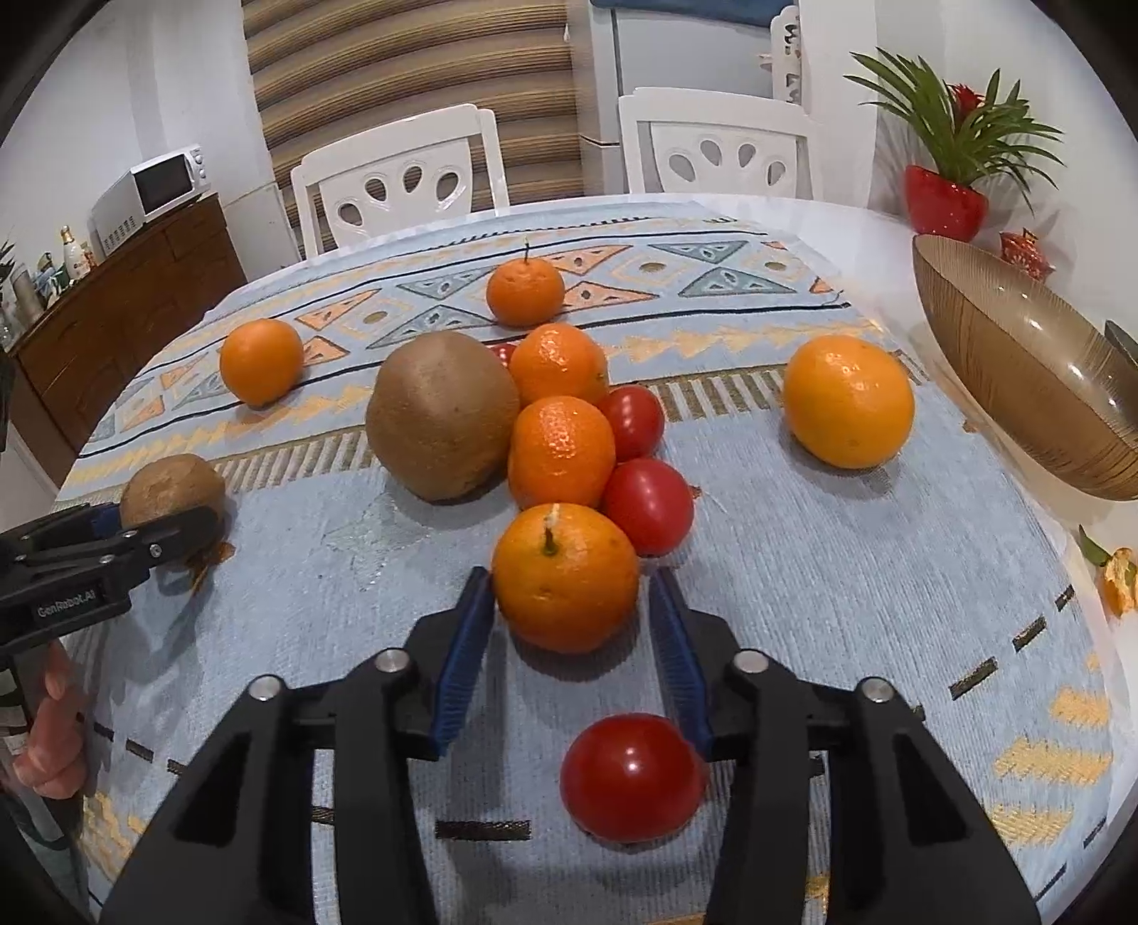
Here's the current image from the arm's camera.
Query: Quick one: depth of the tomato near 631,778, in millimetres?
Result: 72 millimetres
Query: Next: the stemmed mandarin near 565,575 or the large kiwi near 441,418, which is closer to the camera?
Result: the stemmed mandarin
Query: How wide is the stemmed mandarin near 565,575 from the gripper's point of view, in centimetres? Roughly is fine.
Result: 4 centimetres
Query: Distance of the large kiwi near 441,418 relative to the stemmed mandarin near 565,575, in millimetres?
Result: 67 millimetres
